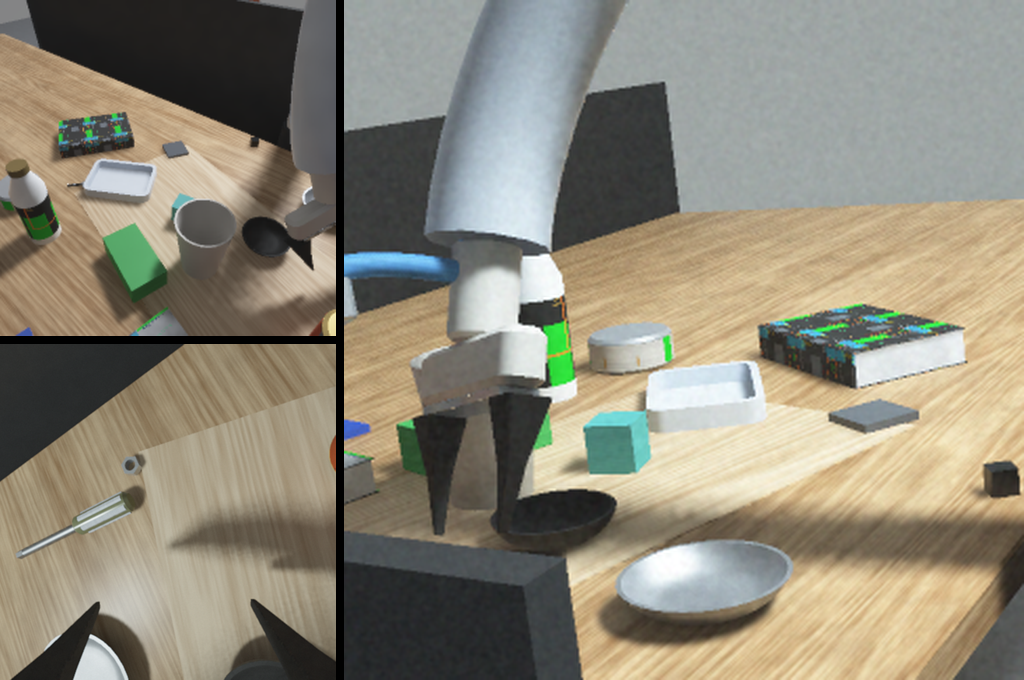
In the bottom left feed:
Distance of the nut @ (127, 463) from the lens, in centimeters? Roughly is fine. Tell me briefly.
From the viewpoint of this photo, the nut @ (127, 463) is 19 cm away.
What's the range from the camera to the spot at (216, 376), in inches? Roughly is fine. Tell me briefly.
Along the camera's viewing axis, the spot at (216, 376) is 7 in out.
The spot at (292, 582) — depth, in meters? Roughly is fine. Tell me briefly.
In this image, the depth of the spot at (292, 582) is roughly 0.15 m.
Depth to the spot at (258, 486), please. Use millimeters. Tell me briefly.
The camera is separated from the spot at (258, 486) by 161 mm.
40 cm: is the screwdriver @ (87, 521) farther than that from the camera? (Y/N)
N.
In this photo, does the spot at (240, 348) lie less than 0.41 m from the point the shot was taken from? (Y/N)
Y.
